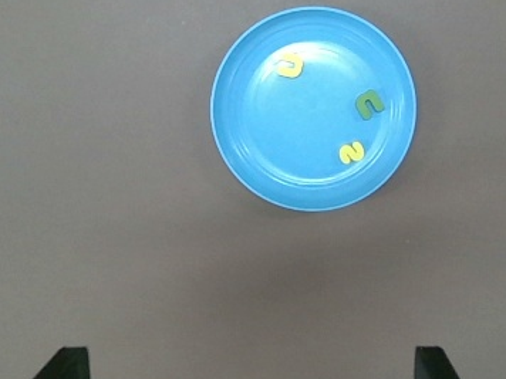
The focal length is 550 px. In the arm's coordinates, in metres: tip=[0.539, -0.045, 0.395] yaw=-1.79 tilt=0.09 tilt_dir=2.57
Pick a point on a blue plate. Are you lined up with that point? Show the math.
Blue plate: pixel (284, 146)
Where the gripper would land: (290, 145)
Gap right in the picture: about -0.006 m
Gap up in the picture: about -0.002 m
Picture right, in the arm's axes = (cos(yaw), sin(yaw)) = (cos(-1.79), sin(-1.79)) = (-0.217, -0.976)
Picture up, in the arm's axes = (-sin(yaw), cos(yaw)) = (0.976, -0.217)
Move = gap right * picture right + gap up * picture up = -0.006 * (-0.217, -0.976) + (-0.002) * (0.976, -0.217) = (-0.001, 0.006) m
Target = tip + move = (0.539, -0.045) + (-0.001, 0.006) = (0.538, -0.039) m
Distance to move = sqrt((-0.001)^2 + 0.006^2) = 0.006 m
Lined up (within 0.02 m)? 0.006 < 0.02, so yes
